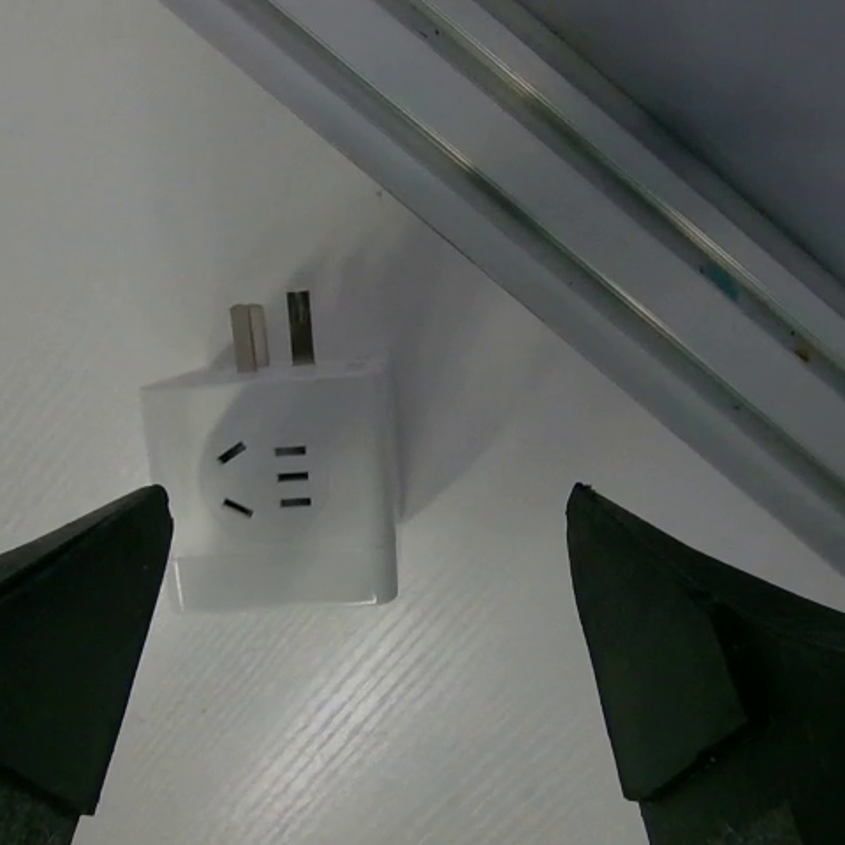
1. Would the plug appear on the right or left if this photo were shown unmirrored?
left
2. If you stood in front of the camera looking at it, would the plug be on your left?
no
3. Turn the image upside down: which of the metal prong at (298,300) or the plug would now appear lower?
the metal prong
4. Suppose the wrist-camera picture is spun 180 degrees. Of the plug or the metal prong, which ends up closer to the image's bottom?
the metal prong
